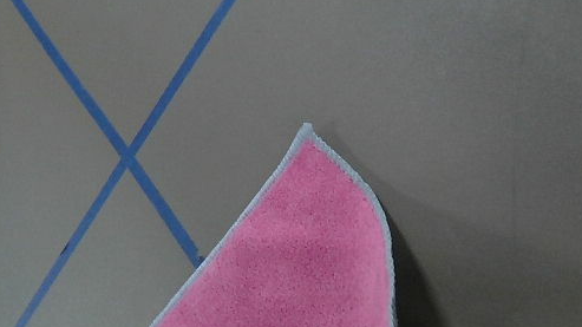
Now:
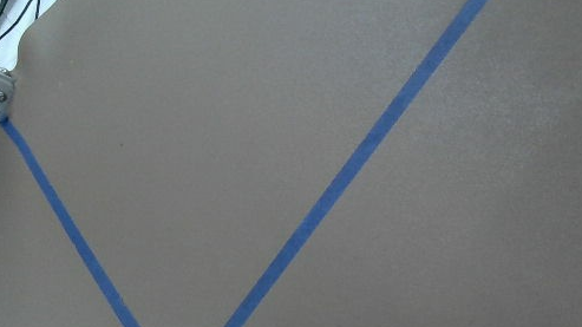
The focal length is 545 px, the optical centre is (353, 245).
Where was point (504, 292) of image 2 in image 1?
[363, 49]
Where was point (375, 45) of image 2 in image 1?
out of view
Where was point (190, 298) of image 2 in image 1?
[135, 76]
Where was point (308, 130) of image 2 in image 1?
out of view
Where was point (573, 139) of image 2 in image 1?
out of view
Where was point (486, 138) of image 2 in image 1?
out of view
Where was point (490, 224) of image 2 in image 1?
out of view
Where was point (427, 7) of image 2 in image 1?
out of view
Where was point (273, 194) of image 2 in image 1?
out of view
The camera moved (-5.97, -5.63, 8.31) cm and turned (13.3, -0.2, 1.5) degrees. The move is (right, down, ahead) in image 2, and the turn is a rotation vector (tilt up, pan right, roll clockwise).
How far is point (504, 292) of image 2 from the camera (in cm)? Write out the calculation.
Same point in image 1: (363, 49)
Lens distortion: small
Without the rotation = (363, 49) rotated by (-13.3, 0.2, -1.5) degrees = (361, 183)
Disparity in x = 361 - 504 = -143 px
Pixels from centre = 361 - 353 = 8 px
Depth = (focal length · move right - pixels from centre · move ahead) / disparity = (545 · (-5.97) - 8 · 8.31) / (-143) = (-3253.65 - 66.48) / (-143) = -3320.13 / (-143) = 23.2 cm
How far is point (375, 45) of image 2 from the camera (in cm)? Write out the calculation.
Same point in image 1: out of view, so can't triangulate
Depth ≈ 30.3 cm
